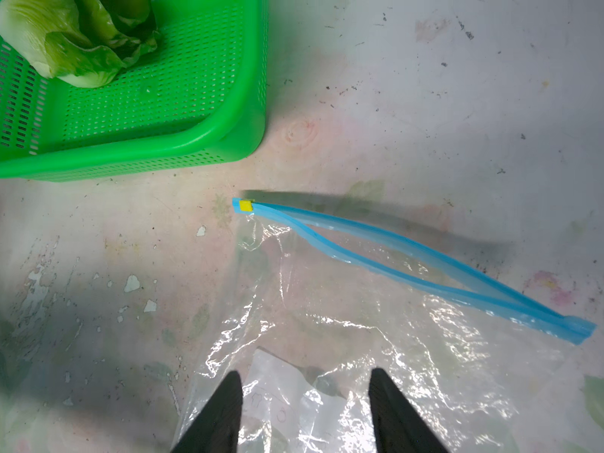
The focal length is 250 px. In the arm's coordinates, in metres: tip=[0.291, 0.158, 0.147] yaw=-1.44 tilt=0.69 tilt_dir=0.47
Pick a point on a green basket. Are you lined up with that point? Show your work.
Green basket: at (179, 112)
Where the gripper would land, going straight down: (342, 326)
Gap right in the image ≈ -0.181 m
Gap up in the image ≈ 0.217 m
Image right, in the arm's axes = (cos(yaw), sin(yaw)) = (cos(-1.44), sin(-1.44)) = (0.130, -0.991)
Image up, in the arm's axes = (-sin(yaw), cos(yaw)) = (0.991, 0.130)
Move = gap right · image right + gap up · image up = -0.181 · (0.130, -0.991) + 0.217 · (0.991, 0.130) = (0.192, 0.208) m
Target = tip + move = (0.291, 0.158) + (0.192, 0.208) = (0.483, 0.366) m
Distance to move = √(0.192² + 0.208²) = 0.283 m
Lined up (within 0.02 m)? 0.283 ≥ 0.02, so no
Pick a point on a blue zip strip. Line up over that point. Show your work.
Blue zip strip: at (501, 301)
Where the gripper would land, going straight down: (342, 326)
Gap right in the image ≈ 0.122 m
Gap up in the image ≈ 0.022 m
Image right, in the arm's axes = (cos(yaw), sin(yaw)) = (cos(-1.44), sin(-1.44)) = (0.130, -0.991)
Image up, in the arm's axes = (-sin(yaw), cos(yaw)) = (0.991, 0.130)
Move = gap right · image right + gap up · image up = 0.122 · (0.130, -0.991) + 0.022 · (0.991, 0.130) = (0.038, -0.118) m
Target = tip + move = (0.291, 0.158) + (0.038, -0.118) = (0.329, 0.040) m
Distance to move = √(0.038² + (-0.118)²) = 0.124 m
Lined up already (within 0.02 m)? 0.124 ≥ 0.02, so no
